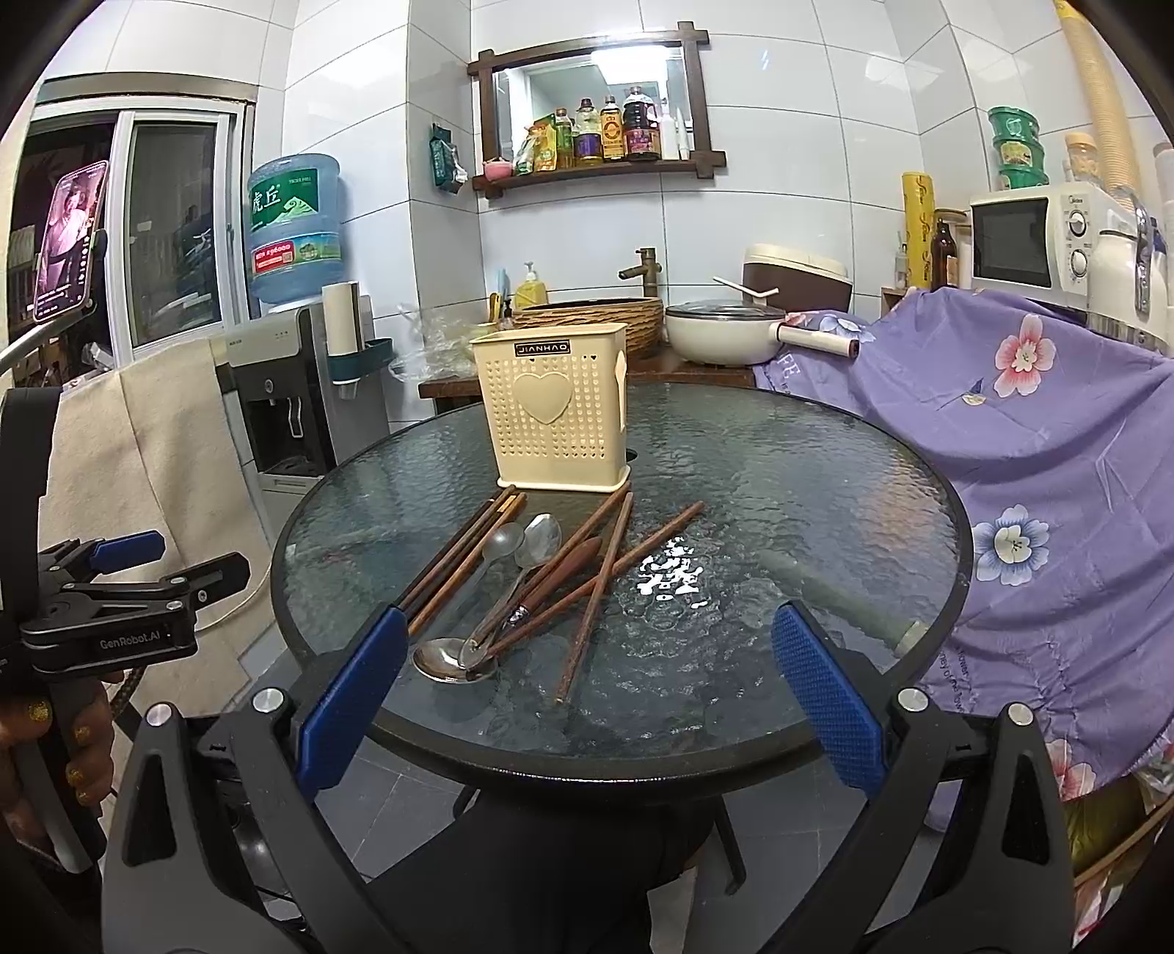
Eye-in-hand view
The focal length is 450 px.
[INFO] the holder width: 138 mm
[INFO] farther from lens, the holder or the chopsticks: the holder
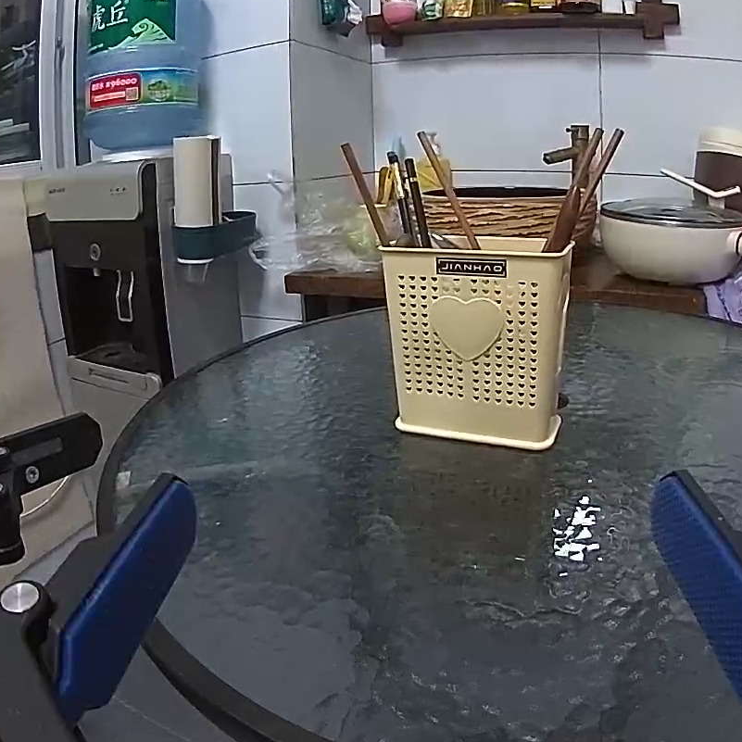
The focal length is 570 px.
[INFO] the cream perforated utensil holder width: 135 mm
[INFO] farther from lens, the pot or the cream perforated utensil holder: the pot
